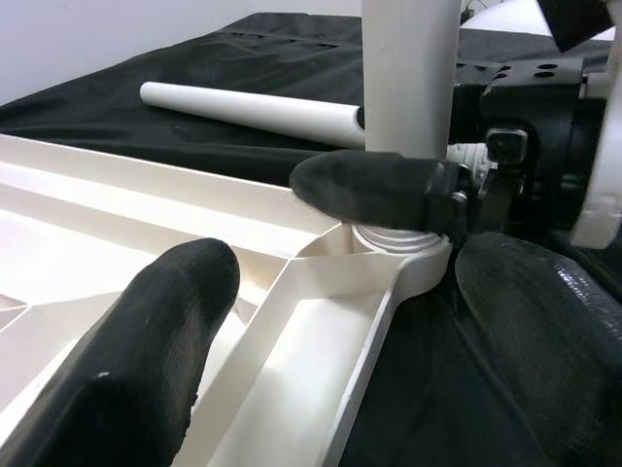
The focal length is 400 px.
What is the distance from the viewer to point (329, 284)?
18.4cm

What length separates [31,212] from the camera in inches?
10.66

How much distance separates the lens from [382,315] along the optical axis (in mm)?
155

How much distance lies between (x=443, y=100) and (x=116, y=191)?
0.786ft

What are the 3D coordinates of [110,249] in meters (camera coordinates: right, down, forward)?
(-0.127, 0.010, 0.242)

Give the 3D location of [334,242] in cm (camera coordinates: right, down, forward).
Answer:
(0.9, 0.4, 17.9)

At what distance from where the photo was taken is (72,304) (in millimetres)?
171

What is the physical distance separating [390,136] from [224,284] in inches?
3.88

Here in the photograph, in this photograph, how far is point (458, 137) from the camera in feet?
0.556

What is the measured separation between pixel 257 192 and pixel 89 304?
0.105 meters

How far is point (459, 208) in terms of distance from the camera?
121mm

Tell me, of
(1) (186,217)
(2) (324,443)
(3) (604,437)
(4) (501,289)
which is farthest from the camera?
(1) (186,217)

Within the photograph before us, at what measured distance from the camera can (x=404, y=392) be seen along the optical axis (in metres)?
0.163

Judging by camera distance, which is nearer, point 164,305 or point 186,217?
point 164,305

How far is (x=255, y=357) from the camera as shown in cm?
16.8

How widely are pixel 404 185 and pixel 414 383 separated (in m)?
0.089

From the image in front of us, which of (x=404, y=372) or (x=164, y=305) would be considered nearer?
(x=164, y=305)

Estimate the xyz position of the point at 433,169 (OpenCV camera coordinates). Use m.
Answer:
(0.038, -0.020, 0.123)

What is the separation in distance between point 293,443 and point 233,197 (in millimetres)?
145

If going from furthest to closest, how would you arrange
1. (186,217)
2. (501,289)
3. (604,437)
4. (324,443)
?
(186,217) > (324,443) > (501,289) > (604,437)

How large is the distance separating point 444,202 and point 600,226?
49mm

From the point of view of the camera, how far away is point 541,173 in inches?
5.37
